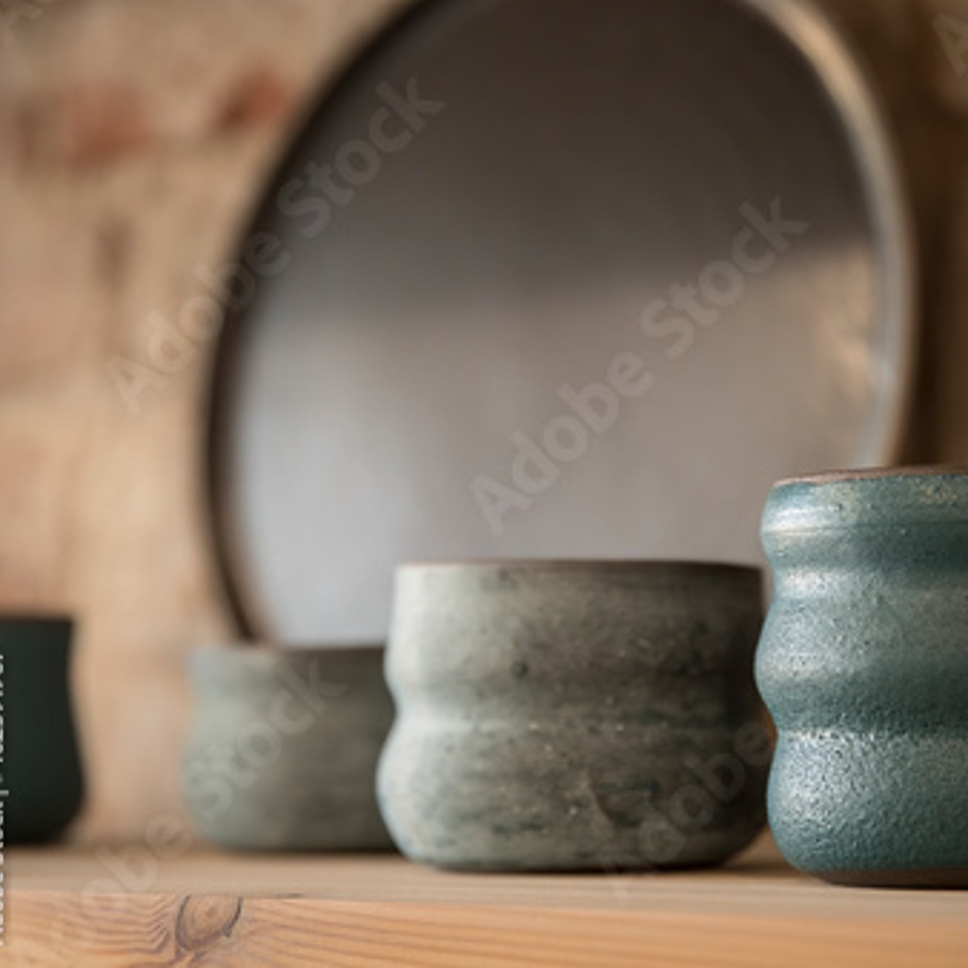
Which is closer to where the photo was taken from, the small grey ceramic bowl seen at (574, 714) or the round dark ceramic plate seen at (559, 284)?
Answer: The small grey ceramic bowl.
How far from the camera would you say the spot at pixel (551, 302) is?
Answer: 37.1 inches.
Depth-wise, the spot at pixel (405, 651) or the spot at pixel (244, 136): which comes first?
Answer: The spot at pixel (405, 651).
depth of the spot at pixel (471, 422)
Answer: 37.6 inches.
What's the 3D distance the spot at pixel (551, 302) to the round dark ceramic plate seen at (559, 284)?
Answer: 0.2 inches.
